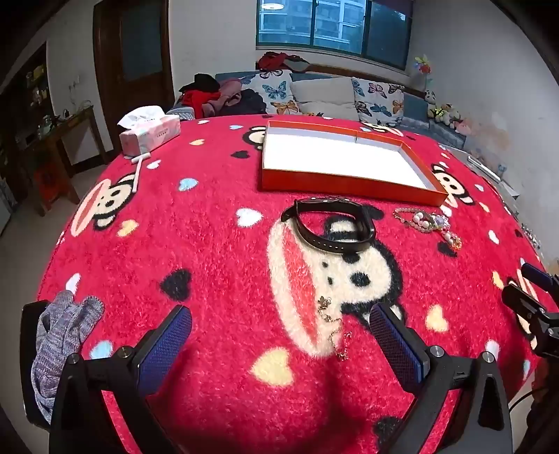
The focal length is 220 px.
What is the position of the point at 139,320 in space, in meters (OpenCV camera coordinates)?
(-0.124, 0.069, 0.152)

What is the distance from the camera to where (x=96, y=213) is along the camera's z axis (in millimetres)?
240

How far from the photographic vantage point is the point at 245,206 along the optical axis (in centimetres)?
24.9

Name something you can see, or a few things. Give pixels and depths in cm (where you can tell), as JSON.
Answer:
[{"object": "thin gold chain", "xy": [328, 319]}, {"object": "orange tray", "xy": [349, 183], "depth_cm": 25.9}, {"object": "black wristband", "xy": [332, 223], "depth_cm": 23.7}, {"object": "white stick", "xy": [138, 171], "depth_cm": 30.2}, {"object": "grey glove", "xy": [59, 335]}, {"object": "tissue pack", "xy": [150, 131], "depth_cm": 33.0}]

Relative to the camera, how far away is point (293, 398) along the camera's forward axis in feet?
0.402

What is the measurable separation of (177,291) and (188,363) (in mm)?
66

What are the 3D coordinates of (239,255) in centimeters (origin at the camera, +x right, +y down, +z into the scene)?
(-3.9, 1.2, 20.3)

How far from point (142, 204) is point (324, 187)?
249 mm

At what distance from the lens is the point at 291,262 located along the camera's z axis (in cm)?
20.0

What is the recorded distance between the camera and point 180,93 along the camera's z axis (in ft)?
4.933

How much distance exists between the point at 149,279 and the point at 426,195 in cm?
37.7

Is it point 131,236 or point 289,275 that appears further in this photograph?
point 131,236

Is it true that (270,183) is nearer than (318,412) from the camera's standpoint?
No

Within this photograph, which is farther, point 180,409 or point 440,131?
point 440,131

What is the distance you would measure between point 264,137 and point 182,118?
1.046 m

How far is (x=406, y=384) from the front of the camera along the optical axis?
0.062 metres

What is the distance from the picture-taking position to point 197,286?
0.179m

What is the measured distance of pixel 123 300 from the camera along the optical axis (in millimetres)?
161
